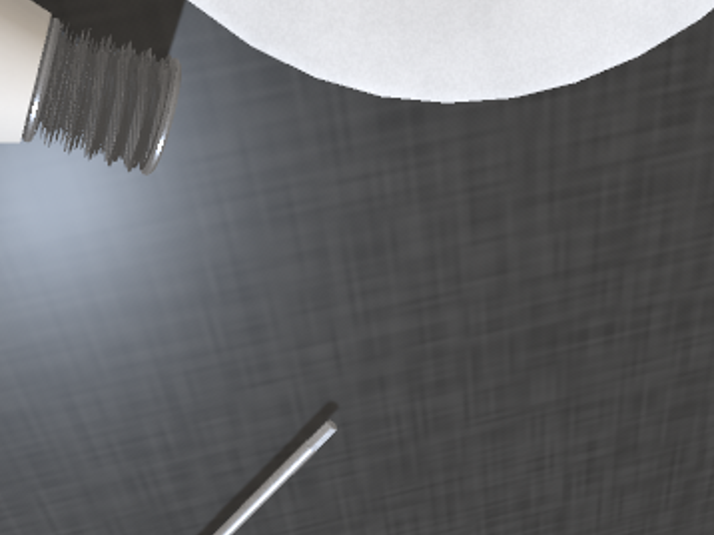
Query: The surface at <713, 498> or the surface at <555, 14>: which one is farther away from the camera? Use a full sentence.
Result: Seen from the camera, of the surface at <713, 498> and the surface at <555, 14> the further one is the surface at <713, 498>.
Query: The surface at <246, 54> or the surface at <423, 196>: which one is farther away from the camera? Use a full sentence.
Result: Seen from the camera, of the surface at <246, 54> and the surface at <423, 196> the further one is the surface at <423, 196>.
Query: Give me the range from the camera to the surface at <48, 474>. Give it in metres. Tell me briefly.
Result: The surface at <48, 474> sits 0.260 m from the camera.
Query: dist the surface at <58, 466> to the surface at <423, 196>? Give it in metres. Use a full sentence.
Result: The surface at <58, 466> and the surface at <423, 196> are 0.135 m apart.
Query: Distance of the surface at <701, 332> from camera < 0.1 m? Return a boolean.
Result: False
